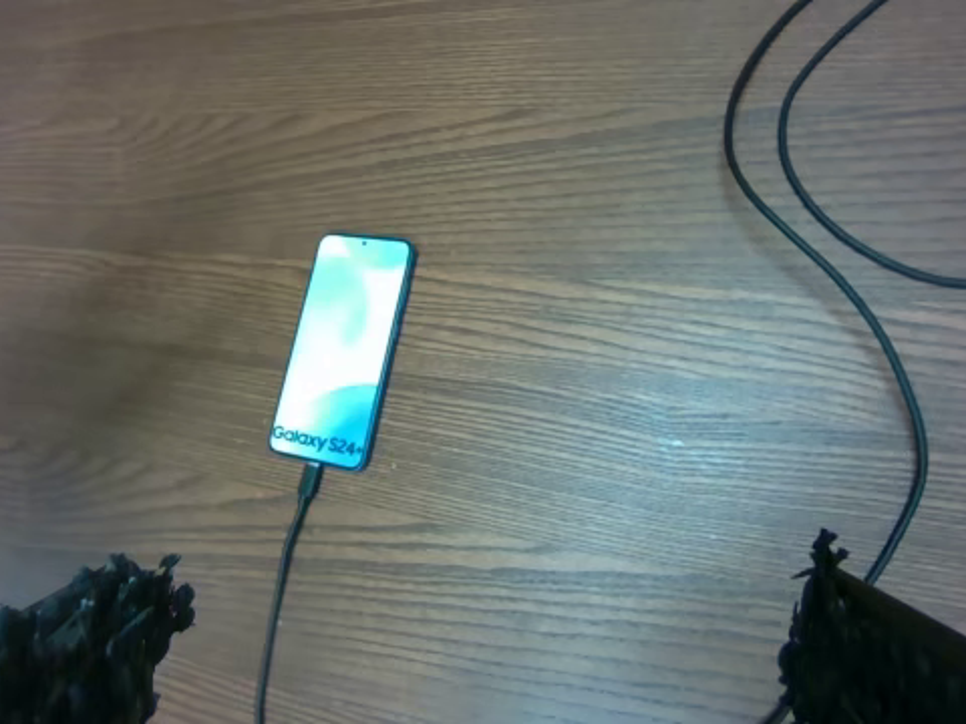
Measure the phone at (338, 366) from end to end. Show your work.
Actual size ≈ 15.6 cm
Endpoints: (316, 460), (369, 237)
Size in the image = √((369 - 316)² + (460 - 237)²) = 229 px
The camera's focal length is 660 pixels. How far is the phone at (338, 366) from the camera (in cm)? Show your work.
Depth = focal length × actual size / size in the image = 660 × 15.6 / 229 = 45.0 cm
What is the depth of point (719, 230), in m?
0.391
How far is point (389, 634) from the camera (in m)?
0.398
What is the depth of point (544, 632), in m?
0.372
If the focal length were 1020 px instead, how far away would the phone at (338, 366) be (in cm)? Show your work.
Depth = focal length × actual size / size in the image = 1020 × 15.6 / 229 = 69.5 cm
